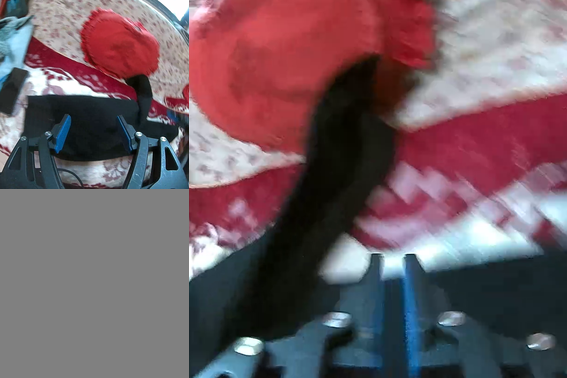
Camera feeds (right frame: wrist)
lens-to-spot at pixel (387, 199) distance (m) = 0.24
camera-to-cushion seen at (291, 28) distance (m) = 0.29
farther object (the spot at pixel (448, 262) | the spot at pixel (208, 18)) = spot at pixel (208, 18)
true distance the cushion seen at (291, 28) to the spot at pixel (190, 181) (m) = 0.50
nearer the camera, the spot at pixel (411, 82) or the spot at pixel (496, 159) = spot at pixel (496, 159)
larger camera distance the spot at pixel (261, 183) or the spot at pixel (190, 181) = spot at pixel (190, 181)
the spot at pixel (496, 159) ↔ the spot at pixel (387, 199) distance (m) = 0.09
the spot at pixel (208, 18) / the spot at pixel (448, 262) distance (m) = 0.41
